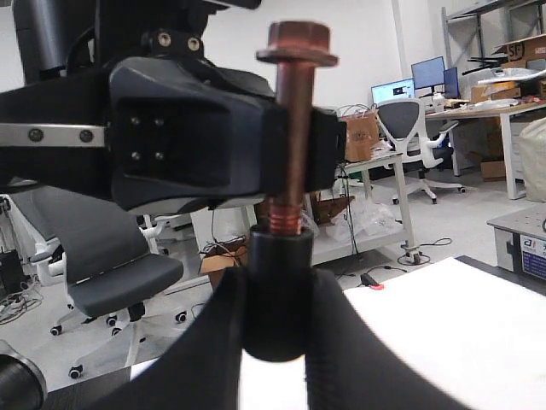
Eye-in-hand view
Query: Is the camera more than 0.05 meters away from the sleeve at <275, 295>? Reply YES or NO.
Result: YES.
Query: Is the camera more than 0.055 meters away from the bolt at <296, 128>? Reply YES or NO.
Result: YES.
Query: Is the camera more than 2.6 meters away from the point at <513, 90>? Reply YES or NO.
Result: YES.
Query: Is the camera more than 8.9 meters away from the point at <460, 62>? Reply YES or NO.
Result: NO.
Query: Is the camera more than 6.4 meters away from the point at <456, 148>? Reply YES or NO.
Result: NO.
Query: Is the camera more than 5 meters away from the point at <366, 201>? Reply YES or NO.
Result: NO.
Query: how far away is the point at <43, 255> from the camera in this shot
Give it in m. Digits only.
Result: 2.29
